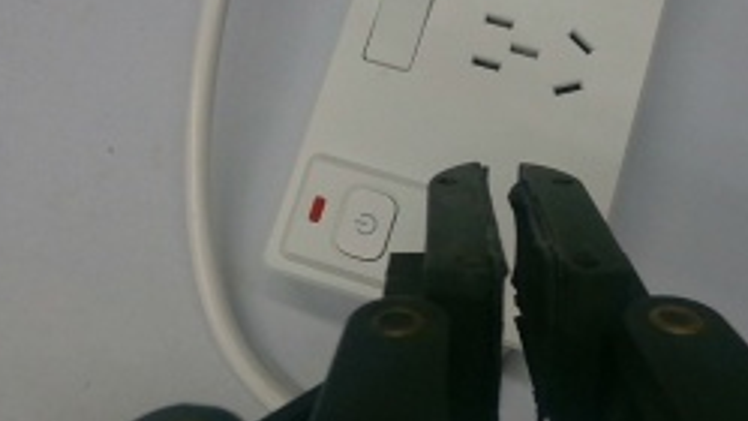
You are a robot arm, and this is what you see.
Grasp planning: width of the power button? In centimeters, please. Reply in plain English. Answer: Approximately 1.3 centimeters.
